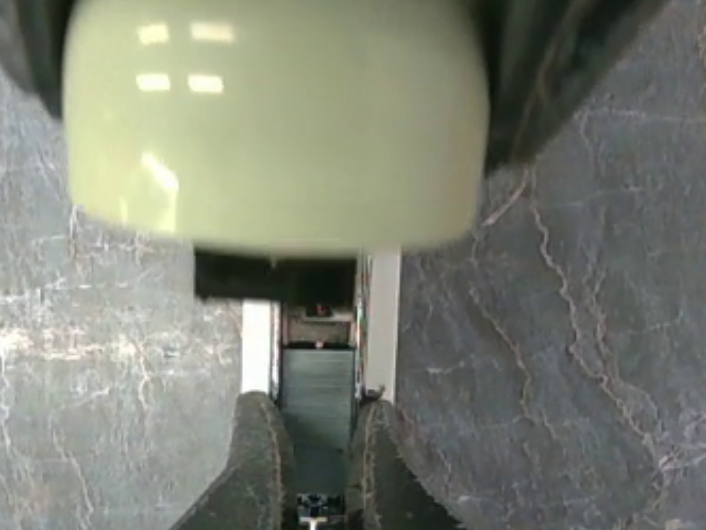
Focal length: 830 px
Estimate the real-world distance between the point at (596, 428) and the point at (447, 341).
approx. 36 millimetres

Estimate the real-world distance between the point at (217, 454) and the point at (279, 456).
approx. 64 millimetres

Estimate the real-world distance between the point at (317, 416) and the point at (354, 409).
approx. 6 millimetres

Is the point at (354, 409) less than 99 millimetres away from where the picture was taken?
no

